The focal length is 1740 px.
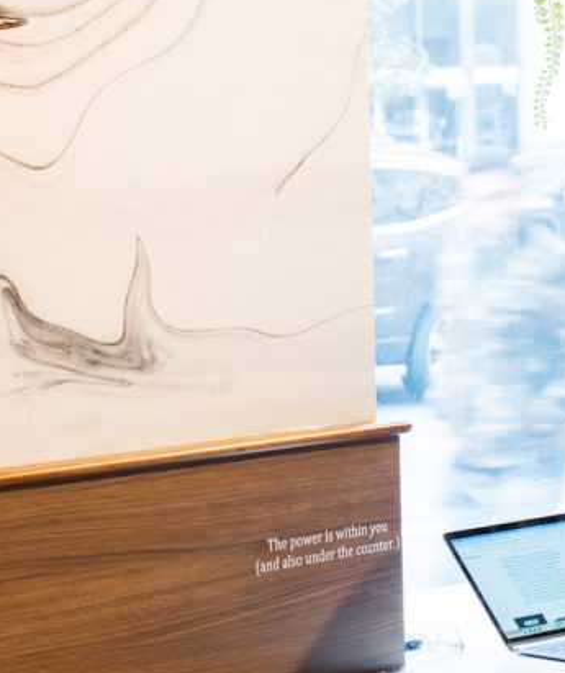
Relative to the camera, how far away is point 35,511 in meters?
2.41

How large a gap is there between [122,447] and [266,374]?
0.25 metres

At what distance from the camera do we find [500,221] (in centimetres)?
362

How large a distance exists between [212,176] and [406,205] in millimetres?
1010

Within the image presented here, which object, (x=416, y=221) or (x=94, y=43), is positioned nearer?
(x=94, y=43)

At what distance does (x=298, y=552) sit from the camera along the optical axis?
262 centimetres

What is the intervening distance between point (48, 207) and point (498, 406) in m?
1.47

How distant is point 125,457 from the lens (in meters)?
2.49

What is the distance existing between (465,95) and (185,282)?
120 centimetres

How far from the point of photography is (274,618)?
8.55ft

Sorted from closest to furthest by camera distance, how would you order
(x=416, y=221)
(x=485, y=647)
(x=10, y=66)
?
(x=10, y=66) < (x=485, y=647) < (x=416, y=221)

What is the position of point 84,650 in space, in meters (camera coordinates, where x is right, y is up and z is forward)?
(-0.27, -0.43, 2.45)

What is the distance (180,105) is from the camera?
8.28 feet

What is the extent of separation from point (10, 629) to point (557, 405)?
1.65 m

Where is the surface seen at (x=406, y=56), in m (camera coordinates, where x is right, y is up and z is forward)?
(0.25, 0.56, 3.48)

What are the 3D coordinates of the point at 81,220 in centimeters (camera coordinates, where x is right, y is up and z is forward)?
(-28, 16, 246)

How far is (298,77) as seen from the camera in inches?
103

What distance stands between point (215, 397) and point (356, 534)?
1.02ft

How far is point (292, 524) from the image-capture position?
2.61 metres

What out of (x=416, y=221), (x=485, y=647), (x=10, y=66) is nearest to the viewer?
(x=10, y=66)

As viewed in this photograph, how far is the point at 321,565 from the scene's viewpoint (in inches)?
104

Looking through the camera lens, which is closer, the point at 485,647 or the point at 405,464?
the point at 485,647
